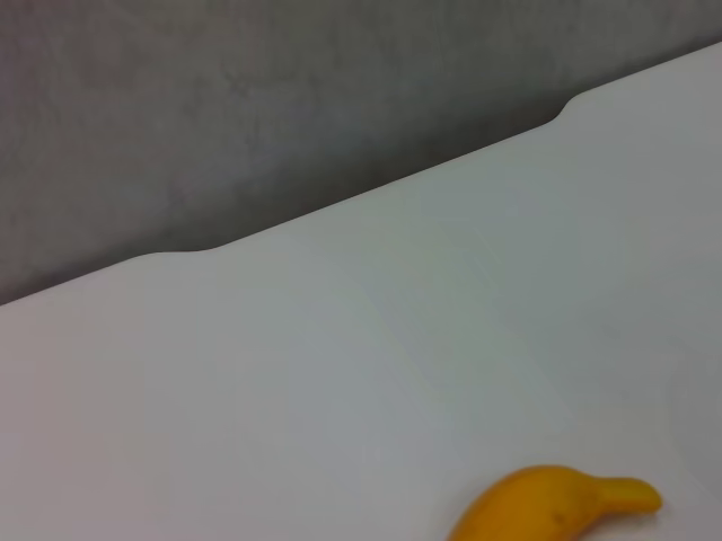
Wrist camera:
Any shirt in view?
no
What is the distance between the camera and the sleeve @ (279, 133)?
I'd need a view that shows the sleeve, and this one doesn't.
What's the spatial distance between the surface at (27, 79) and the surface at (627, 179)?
42.7cm or so.
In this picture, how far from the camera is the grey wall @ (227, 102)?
50.1cm or so.
